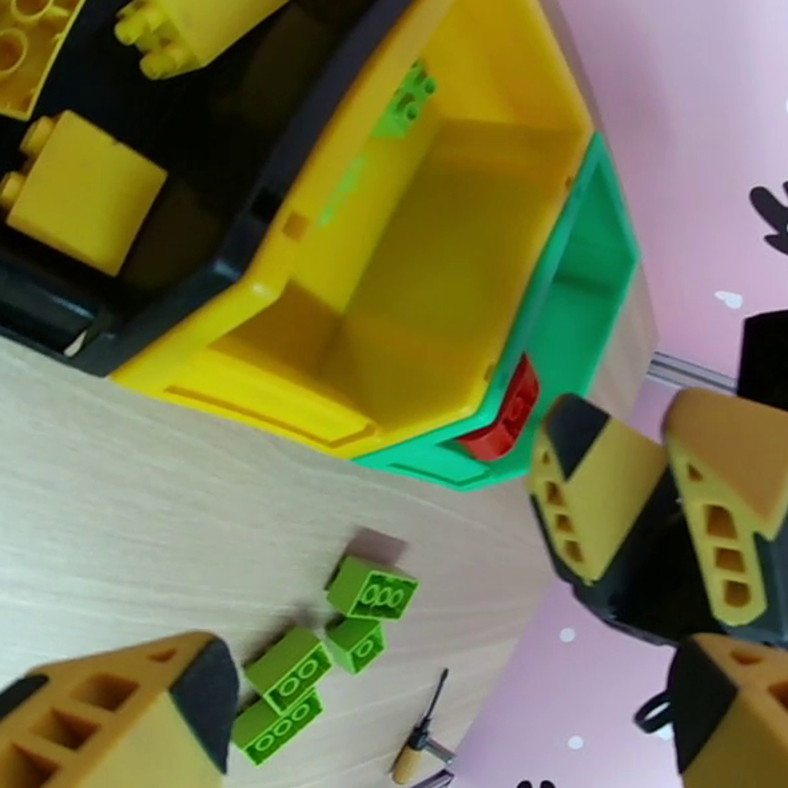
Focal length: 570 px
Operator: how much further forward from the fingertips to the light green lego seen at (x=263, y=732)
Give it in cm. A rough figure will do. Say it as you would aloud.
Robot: nine centimetres
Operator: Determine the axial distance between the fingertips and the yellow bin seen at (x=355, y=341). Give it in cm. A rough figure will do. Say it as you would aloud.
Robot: seventeen centimetres
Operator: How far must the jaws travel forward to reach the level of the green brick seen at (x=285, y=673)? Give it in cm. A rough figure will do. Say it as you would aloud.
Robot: eleven centimetres
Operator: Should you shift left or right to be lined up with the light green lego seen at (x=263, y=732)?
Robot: left
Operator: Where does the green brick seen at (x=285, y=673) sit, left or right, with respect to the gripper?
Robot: left
